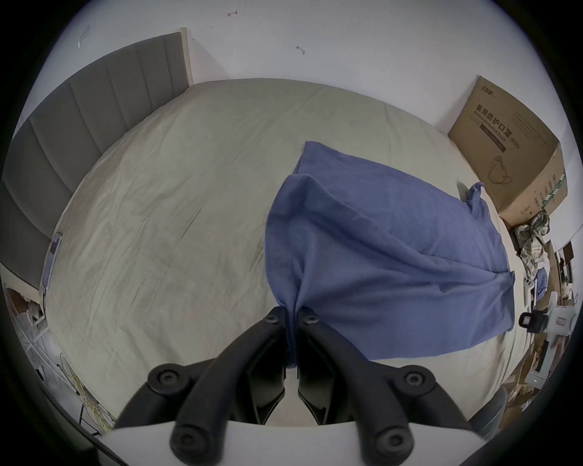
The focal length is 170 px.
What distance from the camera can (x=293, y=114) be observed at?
1.203 ft

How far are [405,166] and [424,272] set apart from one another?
25.2cm

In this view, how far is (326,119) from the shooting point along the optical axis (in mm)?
370

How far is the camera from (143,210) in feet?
0.657

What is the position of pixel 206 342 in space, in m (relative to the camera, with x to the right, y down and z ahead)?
(-0.086, 0.111, 0.137)

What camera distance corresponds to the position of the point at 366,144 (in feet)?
1.085

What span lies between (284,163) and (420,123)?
78.8 centimetres

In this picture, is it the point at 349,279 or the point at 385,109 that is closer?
the point at 349,279

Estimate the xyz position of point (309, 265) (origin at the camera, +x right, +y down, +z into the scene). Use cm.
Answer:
(1.8, 3.2, 17.2)

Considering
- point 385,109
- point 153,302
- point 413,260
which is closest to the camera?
point 153,302

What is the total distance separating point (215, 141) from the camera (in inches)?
11.31

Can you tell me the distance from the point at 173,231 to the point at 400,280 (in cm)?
29.1

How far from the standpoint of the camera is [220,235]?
195 millimetres

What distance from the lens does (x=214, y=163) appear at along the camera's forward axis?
0.832 feet

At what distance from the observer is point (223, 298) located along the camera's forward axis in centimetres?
16.2

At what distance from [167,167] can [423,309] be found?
18.09 inches

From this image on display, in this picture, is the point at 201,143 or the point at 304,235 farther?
the point at 201,143

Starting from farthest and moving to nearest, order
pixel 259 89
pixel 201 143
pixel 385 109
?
pixel 385 109, pixel 259 89, pixel 201 143

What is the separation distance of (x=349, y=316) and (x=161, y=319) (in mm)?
207

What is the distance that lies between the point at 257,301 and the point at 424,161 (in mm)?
504

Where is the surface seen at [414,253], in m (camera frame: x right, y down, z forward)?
(0.159, 0.026, 0.186)

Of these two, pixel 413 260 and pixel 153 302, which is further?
pixel 413 260

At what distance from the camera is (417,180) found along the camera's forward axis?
11.41 inches
